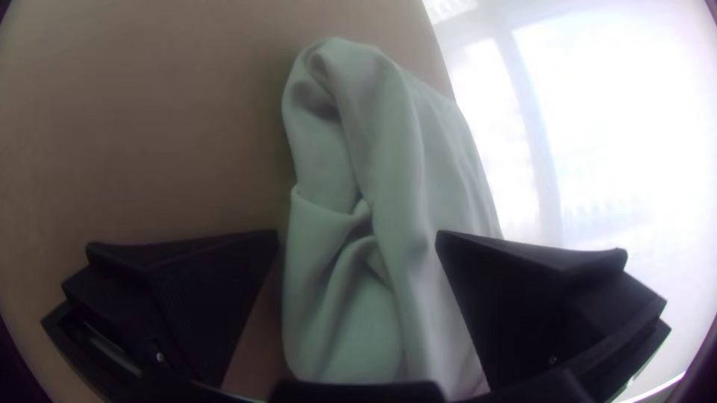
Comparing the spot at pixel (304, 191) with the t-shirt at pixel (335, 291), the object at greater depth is the spot at pixel (304, 191).
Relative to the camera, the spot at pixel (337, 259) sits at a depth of 104 mm.
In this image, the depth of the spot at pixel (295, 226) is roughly 113 mm.
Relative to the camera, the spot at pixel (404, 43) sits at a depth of 301 mm.
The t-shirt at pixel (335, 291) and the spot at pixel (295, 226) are 35 mm apart.
